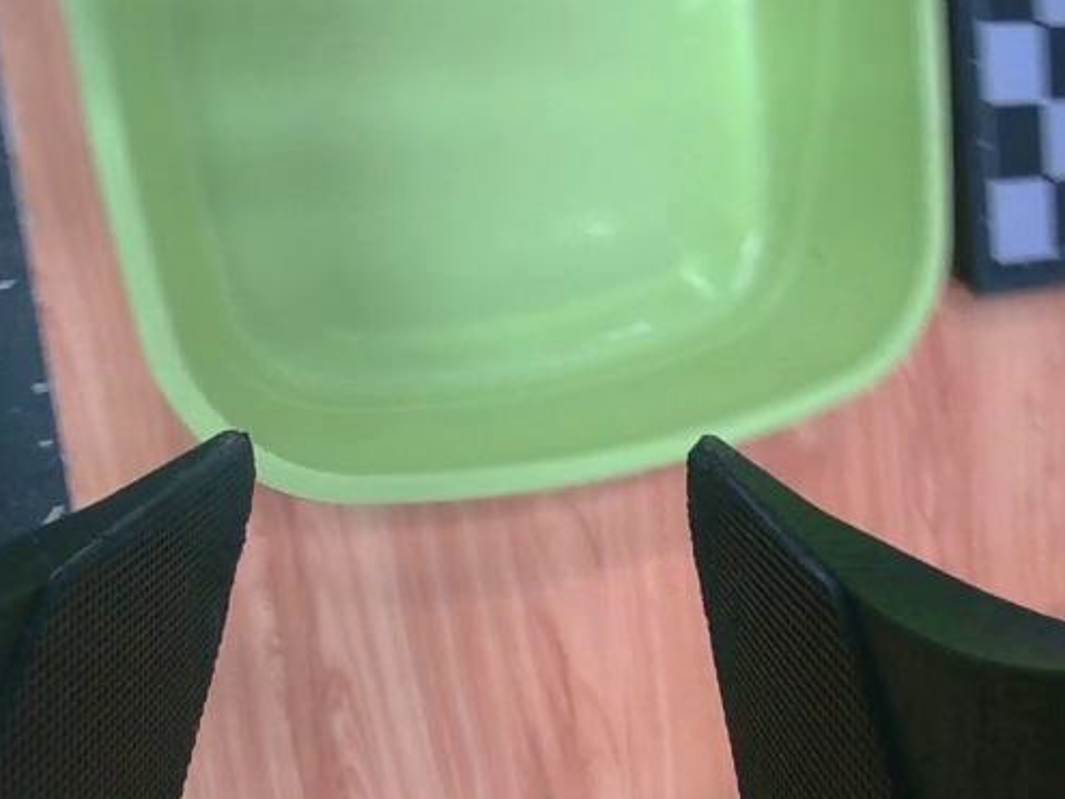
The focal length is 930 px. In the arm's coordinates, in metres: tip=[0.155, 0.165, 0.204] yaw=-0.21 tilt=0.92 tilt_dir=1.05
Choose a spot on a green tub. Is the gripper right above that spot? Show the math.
Green tub: pixel (515, 82)
Going straight down, the gripper lands at: (288, 385)
Offset right in the picture ≈ 0.086 m
Offset up in the picture ≈ 0.114 m
Picture right, in the arm's axes = (cos(yaw), sin(yaw)) = (cos(-0.21), sin(-0.21)) = (0.978, -0.208)
Picture up, in the arm's axes = (-sin(yaw), cos(yaw)) = (0.208, 0.978)
Move = offset right * picture right + offset up * picture up = 0.086 * (0.978, -0.208) + 0.114 * (0.208, 0.978) = (0.108, 0.094) m
Goal = tip + move = (0.155, 0.165) + (0.108, 0.094) = (0.263, 0.259) m
Length of the move = sqrt(0.108^2 + 0.094^2) = 0.143 m
Lined up (within 0.02 m)? 0.143 >= 0.02, so no
